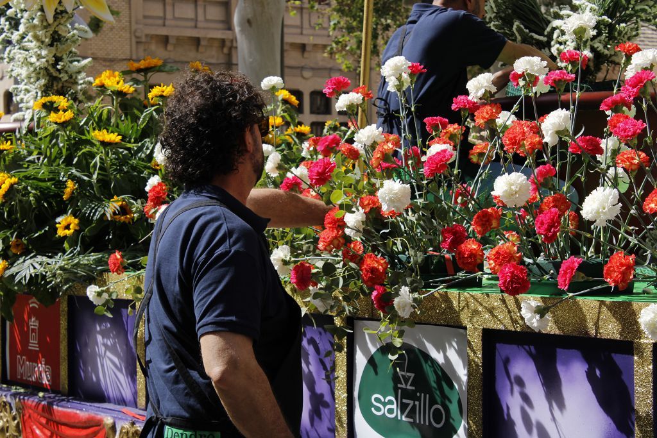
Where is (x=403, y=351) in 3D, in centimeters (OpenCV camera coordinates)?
(23, 40, 265)

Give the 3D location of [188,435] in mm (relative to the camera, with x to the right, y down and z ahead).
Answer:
(-318, 494, 1994)

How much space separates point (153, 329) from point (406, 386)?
35.7 inches

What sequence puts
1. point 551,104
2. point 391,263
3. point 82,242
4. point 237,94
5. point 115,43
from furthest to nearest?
point 115,43
point 82,242
point 551,104
point 391,263
point 237,94

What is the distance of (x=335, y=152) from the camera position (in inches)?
116

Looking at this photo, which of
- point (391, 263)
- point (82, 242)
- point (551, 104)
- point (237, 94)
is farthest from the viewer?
point (82, 242)

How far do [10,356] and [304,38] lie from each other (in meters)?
21.8

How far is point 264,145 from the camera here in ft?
10.6

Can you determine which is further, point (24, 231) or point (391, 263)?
point (24, 231)

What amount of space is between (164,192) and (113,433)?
3.34ft

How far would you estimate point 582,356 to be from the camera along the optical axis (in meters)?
2.25

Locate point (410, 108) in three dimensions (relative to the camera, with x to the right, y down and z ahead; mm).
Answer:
(299, -400, 3172)

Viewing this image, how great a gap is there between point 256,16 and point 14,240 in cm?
395

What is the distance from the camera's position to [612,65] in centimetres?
380

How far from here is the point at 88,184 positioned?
14.0ft

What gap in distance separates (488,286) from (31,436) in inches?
97.2

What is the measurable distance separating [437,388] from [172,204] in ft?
3.29

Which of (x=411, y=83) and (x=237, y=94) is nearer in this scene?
(x=237, y=94)

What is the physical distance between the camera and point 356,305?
2736mm

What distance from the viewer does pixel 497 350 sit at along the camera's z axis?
2453 millimetres

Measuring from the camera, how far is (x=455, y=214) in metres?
2.71

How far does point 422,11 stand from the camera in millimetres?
3594

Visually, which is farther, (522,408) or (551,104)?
(551,104)
